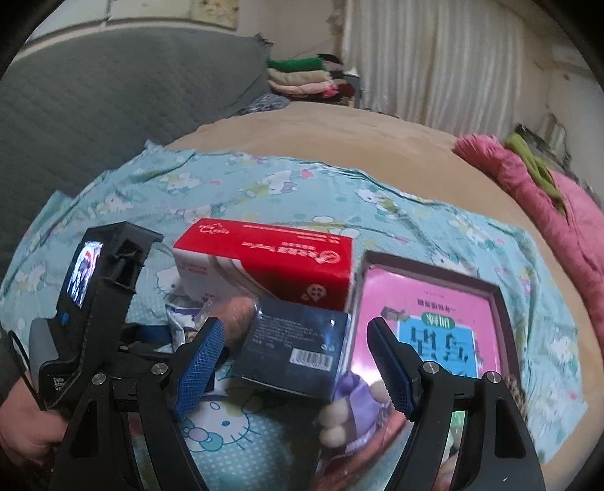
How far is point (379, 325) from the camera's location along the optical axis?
105 millimetres

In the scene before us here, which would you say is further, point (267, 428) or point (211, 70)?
point (211, 70)

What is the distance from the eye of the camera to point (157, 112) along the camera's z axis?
64.1 centimetres

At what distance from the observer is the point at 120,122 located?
1.653 feet

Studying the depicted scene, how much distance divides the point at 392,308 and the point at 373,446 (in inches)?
6.71

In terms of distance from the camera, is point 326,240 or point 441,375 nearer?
point 441,375

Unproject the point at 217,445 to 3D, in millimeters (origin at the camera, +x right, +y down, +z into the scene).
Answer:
(-71, 166, 148)

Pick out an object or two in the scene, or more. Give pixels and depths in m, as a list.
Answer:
- dark-framed tray (495, 291): 0.252 m
- pink book (427, 321): 0.243 m
- dark blue box (295, 348): 0.164 m
- red box (264, 257): 0.203 m

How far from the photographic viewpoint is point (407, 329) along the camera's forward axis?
23.7cm

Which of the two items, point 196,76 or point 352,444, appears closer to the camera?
point 352,444

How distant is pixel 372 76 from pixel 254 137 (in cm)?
219.6

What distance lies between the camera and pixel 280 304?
0.622 feet

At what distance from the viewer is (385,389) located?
0.142m

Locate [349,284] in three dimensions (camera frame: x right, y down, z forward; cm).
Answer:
(4.2, 2.1, 18.6)

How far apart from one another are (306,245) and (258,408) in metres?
0.162

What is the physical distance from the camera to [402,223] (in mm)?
398

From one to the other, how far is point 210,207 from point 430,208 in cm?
45.3

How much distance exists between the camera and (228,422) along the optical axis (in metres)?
0.169
